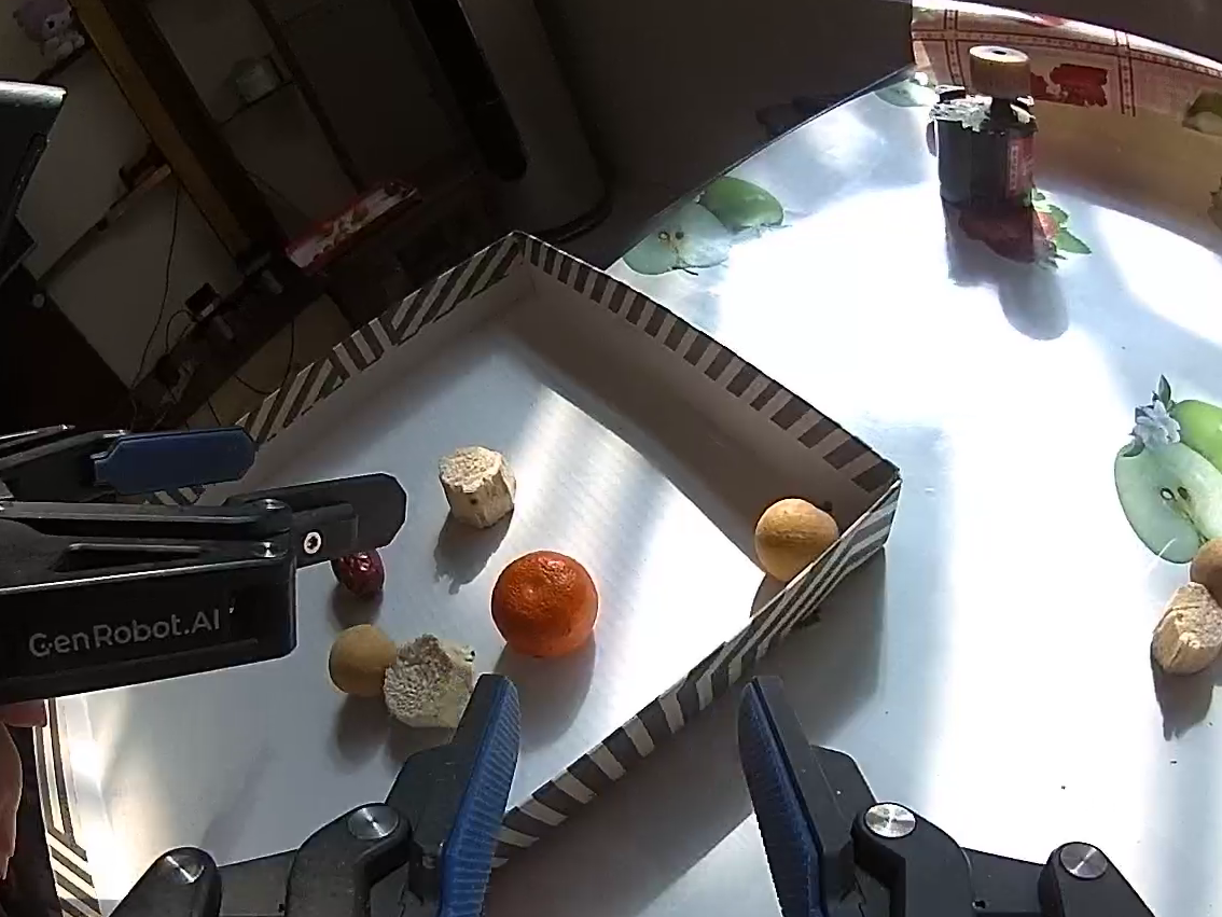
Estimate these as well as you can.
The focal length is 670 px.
I'm trying to tell which is farther from the camera, the tangerine at [543, 596] or the cork lid.
The cork lid

To grasp the tangerine at [543, 596], what opening width is needed? Use metres.
0.033 metres

